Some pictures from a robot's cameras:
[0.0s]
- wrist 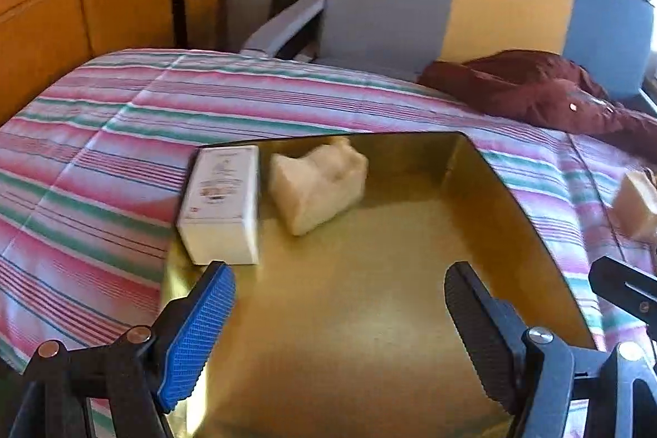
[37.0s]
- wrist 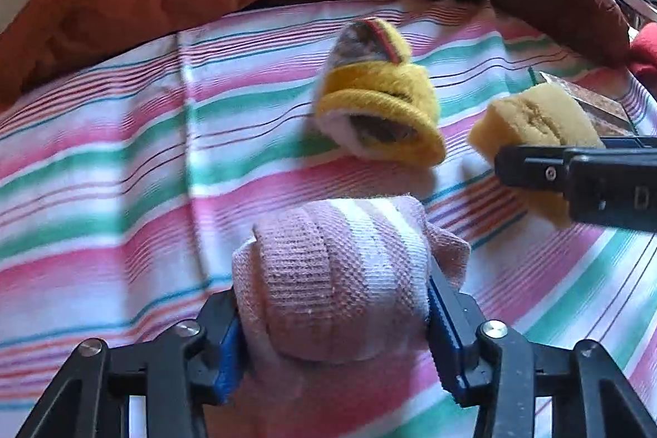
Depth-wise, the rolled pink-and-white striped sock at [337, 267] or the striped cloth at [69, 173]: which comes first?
rolled pink-and-white striped sock
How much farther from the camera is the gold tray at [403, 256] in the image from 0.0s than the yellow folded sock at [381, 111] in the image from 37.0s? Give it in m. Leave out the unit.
0.135
